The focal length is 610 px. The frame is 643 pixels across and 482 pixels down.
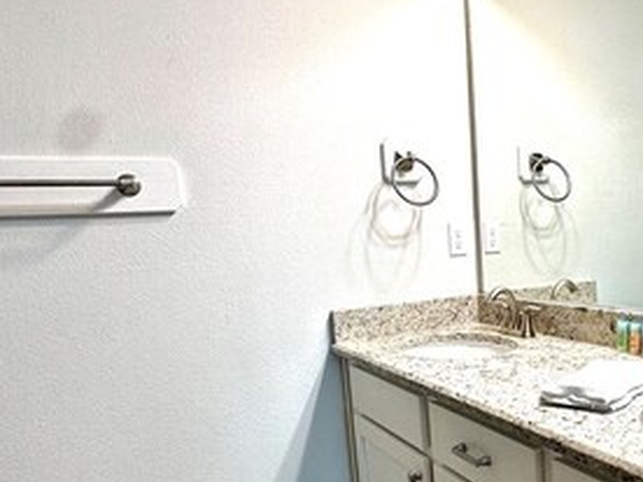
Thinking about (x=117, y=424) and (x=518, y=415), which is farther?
(x=117, y=424)

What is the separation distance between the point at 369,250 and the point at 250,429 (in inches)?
23.2

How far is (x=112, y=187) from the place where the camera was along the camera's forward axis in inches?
61.7

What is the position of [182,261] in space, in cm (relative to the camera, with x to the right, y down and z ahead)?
(-32, 7, 163)

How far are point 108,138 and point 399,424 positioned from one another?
92cm

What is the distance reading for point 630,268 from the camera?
1442 mm

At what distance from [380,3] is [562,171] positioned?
2.19 feet

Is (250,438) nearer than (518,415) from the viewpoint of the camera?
No

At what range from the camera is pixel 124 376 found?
5.25 ft

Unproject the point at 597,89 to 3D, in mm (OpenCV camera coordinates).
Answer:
(722, -394, 1567)

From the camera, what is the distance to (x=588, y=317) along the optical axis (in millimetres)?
1489

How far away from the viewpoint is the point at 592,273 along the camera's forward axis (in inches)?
61.5

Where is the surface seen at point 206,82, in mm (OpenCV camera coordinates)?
(-247, -358, 1653)

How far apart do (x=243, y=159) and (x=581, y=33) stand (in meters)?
0.93

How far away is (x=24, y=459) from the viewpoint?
5.07ft

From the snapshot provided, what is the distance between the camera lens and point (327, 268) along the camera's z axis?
5.72ft

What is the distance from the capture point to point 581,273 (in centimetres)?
160

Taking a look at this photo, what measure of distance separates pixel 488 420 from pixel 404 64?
44.6 inches

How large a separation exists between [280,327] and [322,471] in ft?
1.46

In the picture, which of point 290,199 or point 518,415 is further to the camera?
point 290,199

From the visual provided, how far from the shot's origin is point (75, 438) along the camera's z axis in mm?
1573
